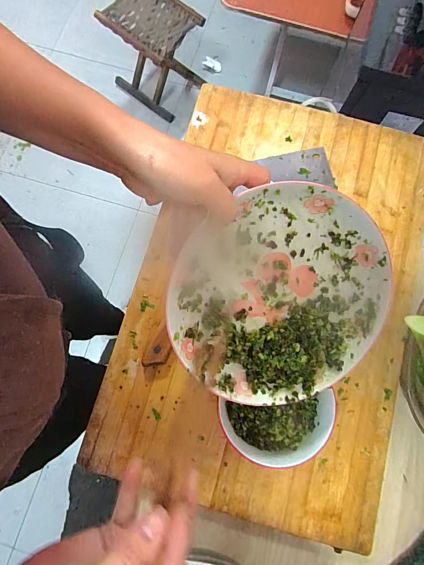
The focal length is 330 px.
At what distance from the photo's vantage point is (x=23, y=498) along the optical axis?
40.6 centimetres

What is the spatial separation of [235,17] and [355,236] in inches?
57.74

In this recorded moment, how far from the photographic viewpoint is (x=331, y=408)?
0.369 meters

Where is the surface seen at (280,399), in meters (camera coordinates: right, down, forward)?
(0.065, 0.112, 0.317)

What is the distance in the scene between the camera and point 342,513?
39.1cm

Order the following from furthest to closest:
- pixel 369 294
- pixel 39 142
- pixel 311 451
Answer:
pixel 311 451 > pixel 369 294 > pixel 39 142

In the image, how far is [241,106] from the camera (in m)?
0.493

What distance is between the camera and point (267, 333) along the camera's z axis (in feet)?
1.021

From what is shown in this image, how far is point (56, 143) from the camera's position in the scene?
0.234m

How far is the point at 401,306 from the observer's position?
43.8 centimetres

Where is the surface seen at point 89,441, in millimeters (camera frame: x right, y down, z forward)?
(-152, 197, 408)

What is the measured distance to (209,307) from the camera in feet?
0.986

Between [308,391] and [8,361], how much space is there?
256 mm

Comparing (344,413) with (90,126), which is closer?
(90,126)

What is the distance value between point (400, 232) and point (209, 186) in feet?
1.164

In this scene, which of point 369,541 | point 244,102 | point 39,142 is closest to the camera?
point 39,142

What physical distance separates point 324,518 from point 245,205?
382 millimetres

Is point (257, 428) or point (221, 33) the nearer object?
point (257, 428)

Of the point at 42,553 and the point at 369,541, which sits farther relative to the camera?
the point at 369,541

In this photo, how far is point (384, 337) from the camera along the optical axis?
0.433m

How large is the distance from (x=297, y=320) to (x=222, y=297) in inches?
2.99

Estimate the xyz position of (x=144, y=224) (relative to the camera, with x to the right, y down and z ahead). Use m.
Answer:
(-0.257, -0.222, 1.258)

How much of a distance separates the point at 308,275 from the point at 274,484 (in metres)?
0.266
